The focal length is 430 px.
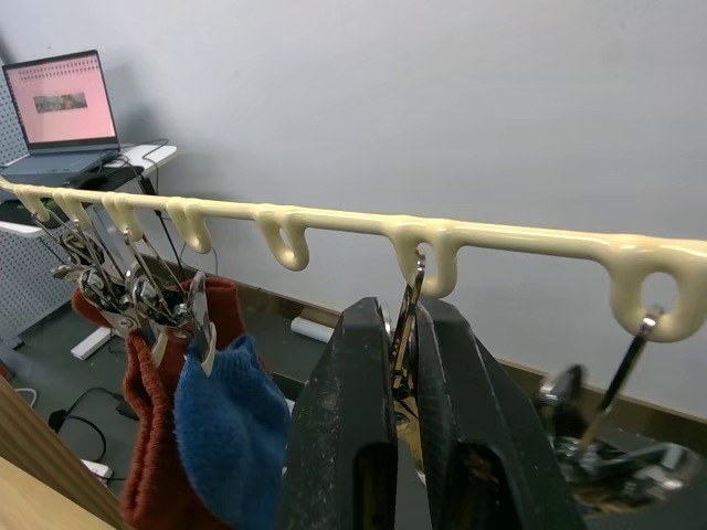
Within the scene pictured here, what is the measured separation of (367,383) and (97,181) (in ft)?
3.471

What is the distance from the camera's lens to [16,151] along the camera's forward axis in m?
1.218

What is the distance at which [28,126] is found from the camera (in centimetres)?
111.6

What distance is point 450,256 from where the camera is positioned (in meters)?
0.100

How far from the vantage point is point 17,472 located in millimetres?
344

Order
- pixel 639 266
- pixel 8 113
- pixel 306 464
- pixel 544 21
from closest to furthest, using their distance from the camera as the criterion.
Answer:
pixel 306 464 → pixel 639 266 → pixel 544 21 → pixel 8 113

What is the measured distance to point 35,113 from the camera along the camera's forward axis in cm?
109.5

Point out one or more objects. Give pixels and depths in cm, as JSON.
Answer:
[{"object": "clip", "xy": [407, 320], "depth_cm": 9.2}]

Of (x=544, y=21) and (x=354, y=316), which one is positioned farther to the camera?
(x=544, y=21)

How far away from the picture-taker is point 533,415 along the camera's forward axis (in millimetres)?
65

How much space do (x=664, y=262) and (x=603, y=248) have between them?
1.1cm

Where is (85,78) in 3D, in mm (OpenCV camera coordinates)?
(-642, -440, 1018)

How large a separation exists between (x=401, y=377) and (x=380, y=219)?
0.126ft

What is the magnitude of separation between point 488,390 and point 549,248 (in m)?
0.040

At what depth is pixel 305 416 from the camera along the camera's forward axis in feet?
0.219

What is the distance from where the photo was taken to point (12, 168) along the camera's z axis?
107.3 cm

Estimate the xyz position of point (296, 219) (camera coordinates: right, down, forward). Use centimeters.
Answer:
(-1.5, -1.1, 11.4)
